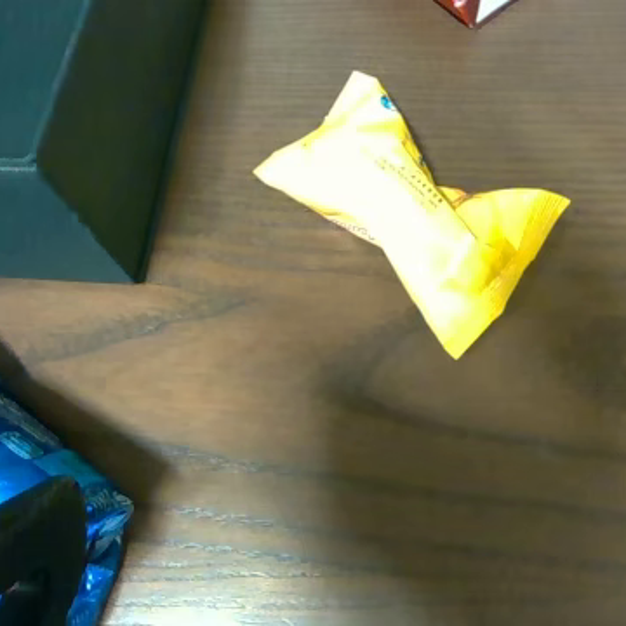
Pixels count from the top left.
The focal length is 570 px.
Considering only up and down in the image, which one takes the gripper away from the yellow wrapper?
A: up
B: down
B
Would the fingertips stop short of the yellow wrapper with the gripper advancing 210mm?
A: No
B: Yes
A
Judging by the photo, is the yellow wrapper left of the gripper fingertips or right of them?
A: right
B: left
A
